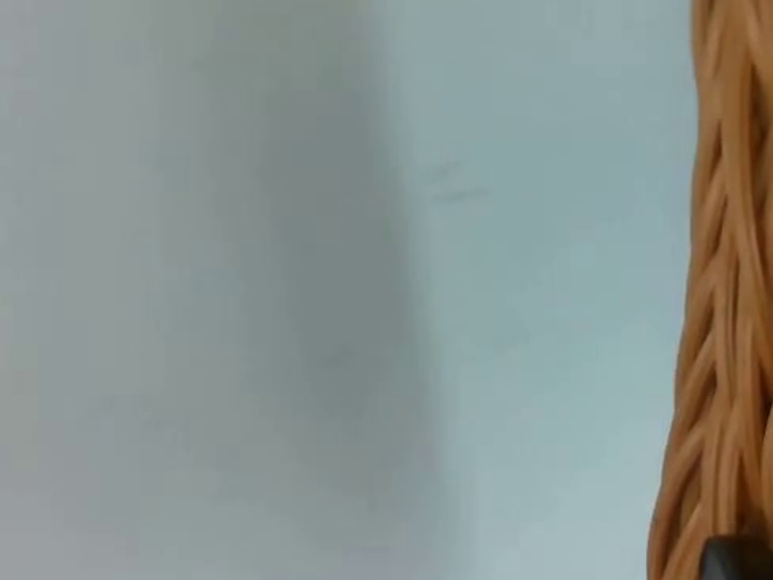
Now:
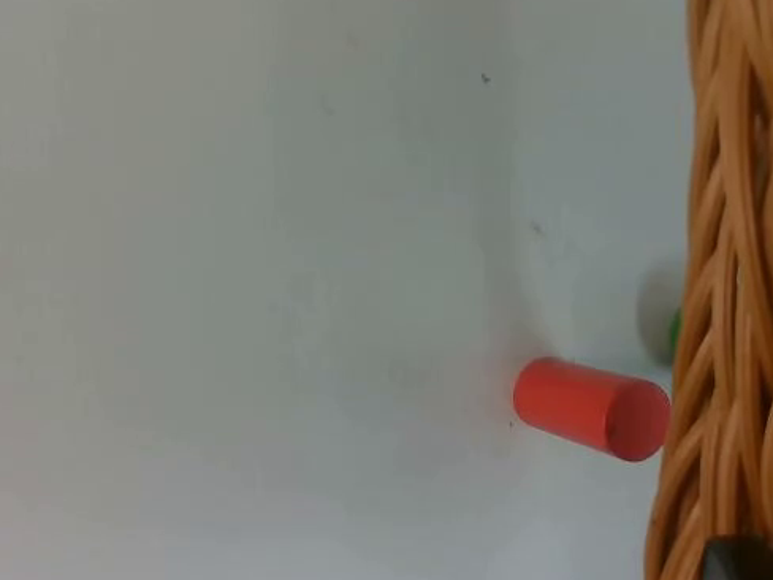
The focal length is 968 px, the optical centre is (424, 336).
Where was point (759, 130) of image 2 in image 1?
moved
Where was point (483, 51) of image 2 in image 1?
out of view
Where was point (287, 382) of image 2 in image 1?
out of view
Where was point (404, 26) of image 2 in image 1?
out of view
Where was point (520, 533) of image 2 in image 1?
out of view
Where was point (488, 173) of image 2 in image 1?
out of view
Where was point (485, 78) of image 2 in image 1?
out of view
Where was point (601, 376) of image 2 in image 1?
out of view
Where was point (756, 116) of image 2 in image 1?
moved
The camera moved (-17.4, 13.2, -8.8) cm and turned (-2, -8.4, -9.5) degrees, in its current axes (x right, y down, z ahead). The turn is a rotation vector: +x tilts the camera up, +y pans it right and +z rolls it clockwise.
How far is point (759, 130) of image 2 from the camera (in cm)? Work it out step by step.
Same point in image 1: it moved, so can't triangulate
Depth ≈ 11.0 cm
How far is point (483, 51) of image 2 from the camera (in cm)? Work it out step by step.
Same point in image 1: out of view, so can't triangulate
Depth ≈ 37.3 cm
